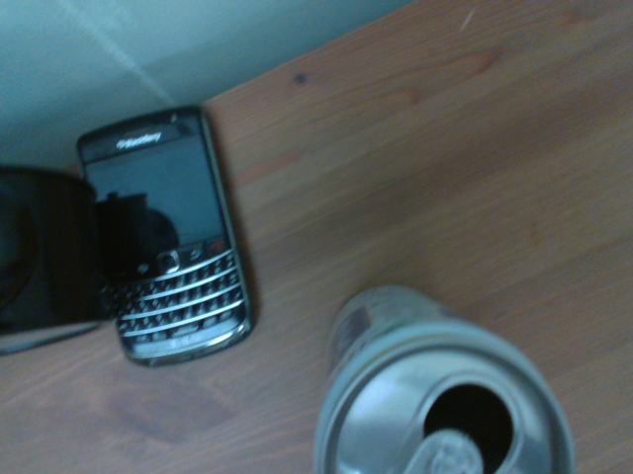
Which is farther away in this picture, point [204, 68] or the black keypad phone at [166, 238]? point [204, 68]
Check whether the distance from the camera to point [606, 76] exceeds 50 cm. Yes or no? No
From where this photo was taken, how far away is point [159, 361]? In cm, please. Looks like 27.8 cm.
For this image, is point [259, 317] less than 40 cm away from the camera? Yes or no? Yes
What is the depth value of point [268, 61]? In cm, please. Roughly 36.0 cm.
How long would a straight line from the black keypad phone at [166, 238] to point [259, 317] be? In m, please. Close to 0.058 m.
